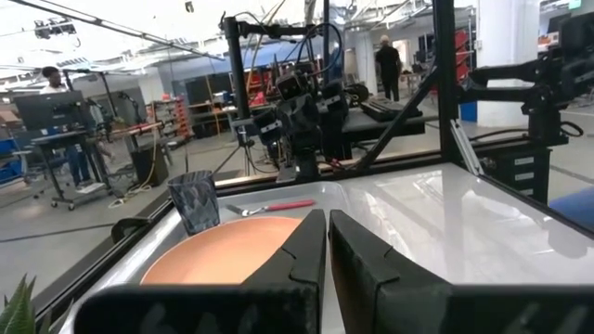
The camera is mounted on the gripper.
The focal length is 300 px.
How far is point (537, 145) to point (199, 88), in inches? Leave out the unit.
203.4
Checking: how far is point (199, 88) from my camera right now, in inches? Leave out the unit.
203.4
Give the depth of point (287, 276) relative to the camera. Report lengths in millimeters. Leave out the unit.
60
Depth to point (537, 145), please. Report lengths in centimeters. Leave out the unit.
76.4
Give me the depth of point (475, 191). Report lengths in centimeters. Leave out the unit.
59.4
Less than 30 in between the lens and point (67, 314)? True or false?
True
